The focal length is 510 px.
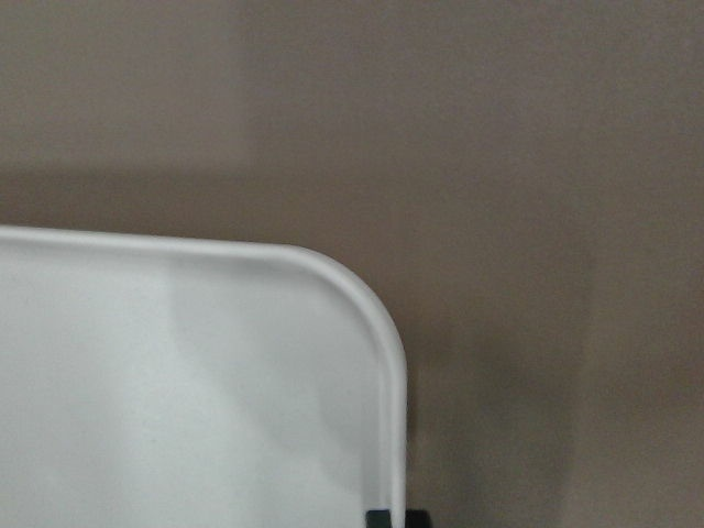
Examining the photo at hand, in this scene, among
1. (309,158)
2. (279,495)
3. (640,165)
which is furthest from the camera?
(279,495)

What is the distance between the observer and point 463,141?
0.440 ft

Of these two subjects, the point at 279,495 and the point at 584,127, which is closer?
the point at 584,127

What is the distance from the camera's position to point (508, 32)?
124 millimetres

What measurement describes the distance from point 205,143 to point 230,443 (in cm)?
10.0

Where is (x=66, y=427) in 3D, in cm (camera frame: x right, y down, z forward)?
(-10.4, 6.0, 18.4)

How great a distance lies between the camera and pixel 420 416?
159mm

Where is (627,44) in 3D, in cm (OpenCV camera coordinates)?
(6.4, -5.1, 11.7)

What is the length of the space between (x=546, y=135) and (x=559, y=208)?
0.74 inches

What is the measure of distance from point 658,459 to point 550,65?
11.0 cm

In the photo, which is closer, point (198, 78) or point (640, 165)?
point (640, 165)

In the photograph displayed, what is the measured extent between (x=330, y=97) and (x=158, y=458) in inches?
5.38

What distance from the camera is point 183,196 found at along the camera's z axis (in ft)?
0.538

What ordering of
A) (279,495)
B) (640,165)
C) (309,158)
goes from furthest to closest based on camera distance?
1. (279,495)
2. (309,158)
3. (640,165)

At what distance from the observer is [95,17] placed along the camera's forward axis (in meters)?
0.158

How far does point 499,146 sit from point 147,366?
13.4cm

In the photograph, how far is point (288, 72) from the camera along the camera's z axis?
5.66 inches

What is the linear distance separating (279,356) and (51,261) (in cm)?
8.6

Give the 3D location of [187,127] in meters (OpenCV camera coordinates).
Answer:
(-0.051, -0.042, 0.158)

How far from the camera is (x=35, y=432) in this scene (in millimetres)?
187

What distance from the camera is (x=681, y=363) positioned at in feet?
0.434

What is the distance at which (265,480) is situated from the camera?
17.4 cm

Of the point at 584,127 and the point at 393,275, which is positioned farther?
the point at 393,275
